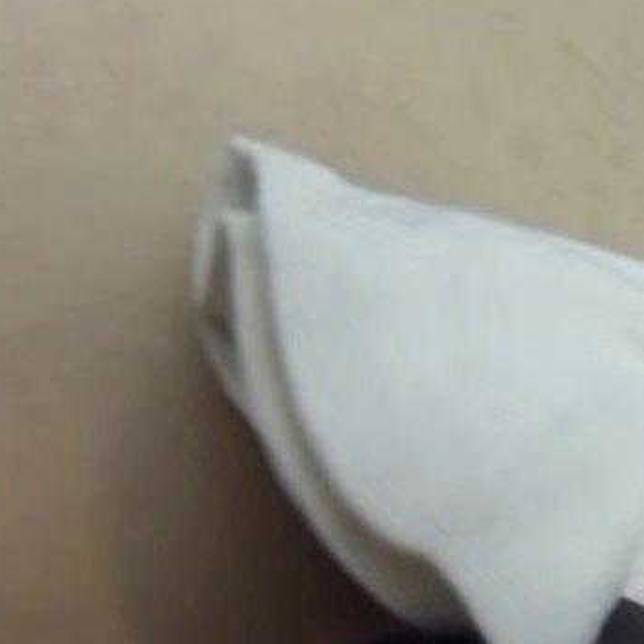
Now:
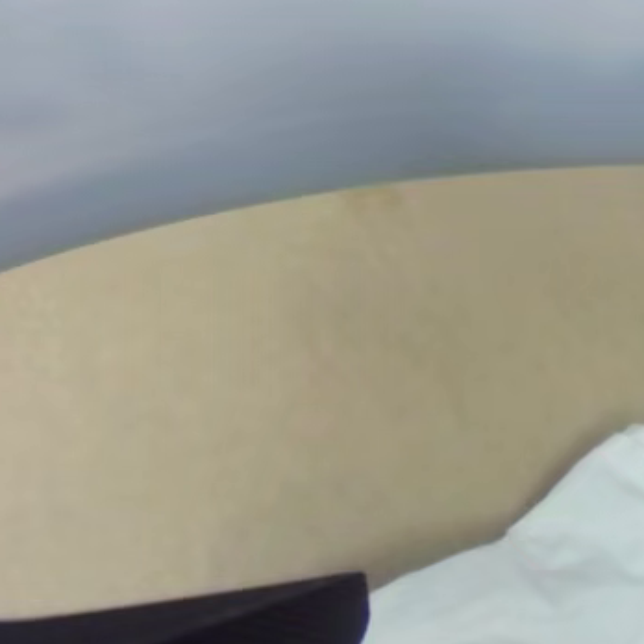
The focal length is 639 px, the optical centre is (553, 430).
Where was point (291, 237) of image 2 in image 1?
out of view
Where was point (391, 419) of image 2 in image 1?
out of view
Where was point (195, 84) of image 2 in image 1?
out of view
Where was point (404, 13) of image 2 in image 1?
out of view
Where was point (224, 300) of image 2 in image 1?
out of view
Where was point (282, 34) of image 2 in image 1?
out of view
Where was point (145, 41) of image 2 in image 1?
out of view
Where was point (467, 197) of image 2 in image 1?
out of view
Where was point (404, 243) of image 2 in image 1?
out of view
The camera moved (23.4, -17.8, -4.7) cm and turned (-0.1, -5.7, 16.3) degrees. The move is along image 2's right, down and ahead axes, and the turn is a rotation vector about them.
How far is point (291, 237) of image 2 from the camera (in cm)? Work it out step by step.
In image 1: out of view, so can't triangulate
Depth by eye: about 36.2 cm
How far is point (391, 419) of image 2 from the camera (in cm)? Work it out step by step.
In image 1: out of view, so can't triangulate
Depth by eye: about 36.0 cm
